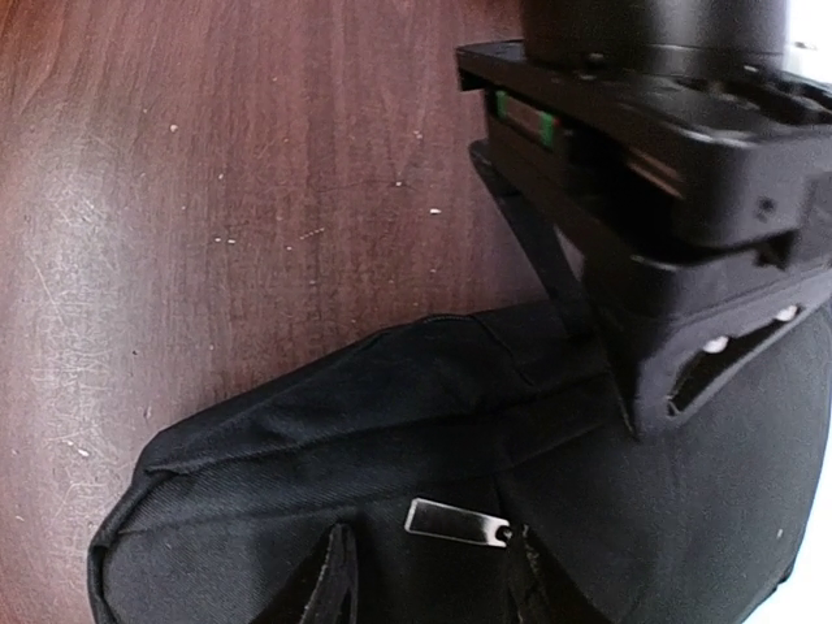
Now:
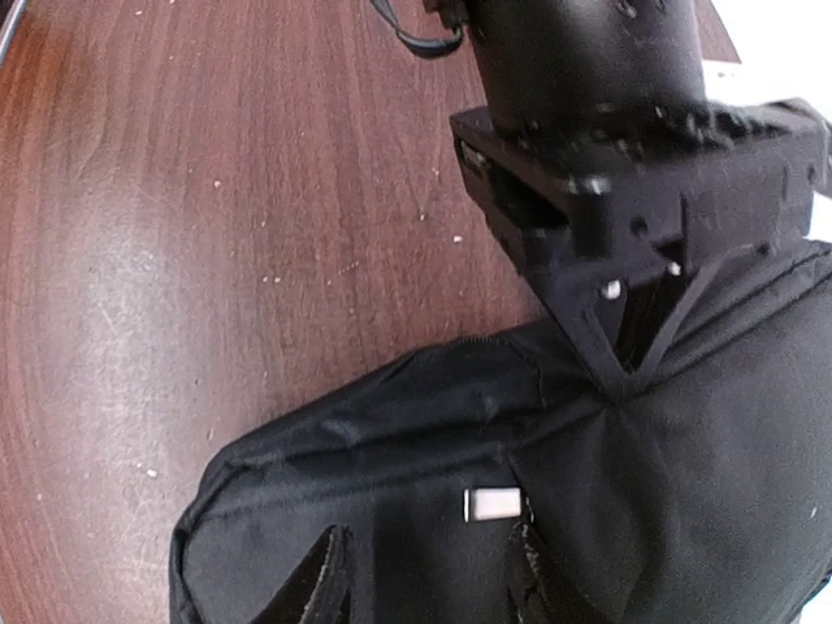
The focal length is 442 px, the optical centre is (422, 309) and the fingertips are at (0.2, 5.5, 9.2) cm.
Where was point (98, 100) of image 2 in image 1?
[52, 26]
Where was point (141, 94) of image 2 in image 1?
[100, 22]
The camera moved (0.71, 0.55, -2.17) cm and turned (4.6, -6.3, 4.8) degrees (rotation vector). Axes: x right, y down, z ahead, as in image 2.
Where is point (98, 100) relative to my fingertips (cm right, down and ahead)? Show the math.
In image 1: (52, 26)
Lens distortion: too large to triangulate
Depth by eye ≈ 18.1 cm
Right of the camera ≈ -18.2 cm
Down from the camera ≈ -11.7 cm
Offset = (right, down, depth) - fingertips = (-18.2, -11.7, 18.1) - (0.2, 5.5, 9.2) = (-18.4, -17.2, 8.9) cm
Is that point where the fingertips would close? no
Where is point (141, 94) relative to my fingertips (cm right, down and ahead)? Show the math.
In image 1: (100, 22)
Lens distortion: too large to triangulate
Depth by eye ≈ 18.9 cm
Right of the camera ≈ -15.5 cm
Down from the camera ≈ -11.9 cm
Offset = (right, down, depth) - fingertips = (-15.5, -11.9, 18.9) - (0.2, 5.5, 9.2) = (-15.7, -17.4, 9.7) cm
Is that point where the fingertips would close? no
